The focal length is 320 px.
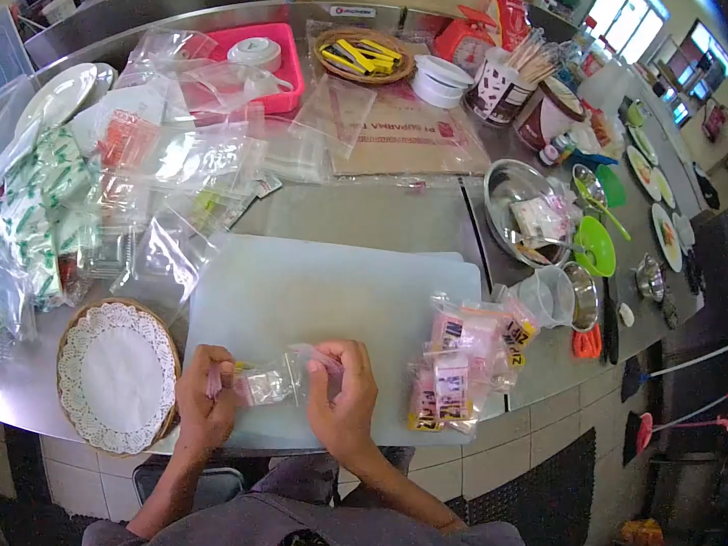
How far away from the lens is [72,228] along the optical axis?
0.293 meters

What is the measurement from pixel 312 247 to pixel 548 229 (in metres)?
0.376

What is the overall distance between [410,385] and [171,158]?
0.421 metres

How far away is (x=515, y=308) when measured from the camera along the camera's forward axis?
370 mm

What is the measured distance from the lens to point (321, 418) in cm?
26.9

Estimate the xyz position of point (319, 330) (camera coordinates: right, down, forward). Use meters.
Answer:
(-0.047, 0.062, 0.334)

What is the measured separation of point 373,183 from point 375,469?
36.3 cm

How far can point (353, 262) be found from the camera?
0.353 metres

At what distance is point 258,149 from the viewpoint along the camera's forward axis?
399 mm

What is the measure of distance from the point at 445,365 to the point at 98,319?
0.432 meters

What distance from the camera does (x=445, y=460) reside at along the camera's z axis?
113.0 cm

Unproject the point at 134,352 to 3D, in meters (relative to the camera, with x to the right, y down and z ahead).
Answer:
(-0.281, 0.100, 0.307)

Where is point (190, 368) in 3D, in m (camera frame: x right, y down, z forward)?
(-0.159, 0.090, 0.252)

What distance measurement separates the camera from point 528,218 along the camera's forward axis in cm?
45.9

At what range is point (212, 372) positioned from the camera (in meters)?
0.258

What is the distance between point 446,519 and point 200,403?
0.310 meters

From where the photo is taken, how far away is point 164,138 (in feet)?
1.175
